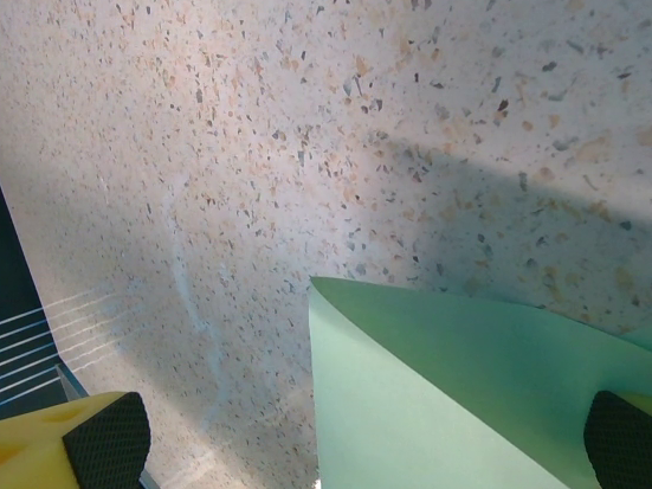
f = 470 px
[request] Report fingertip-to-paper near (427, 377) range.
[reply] Roughly 1.4 cm
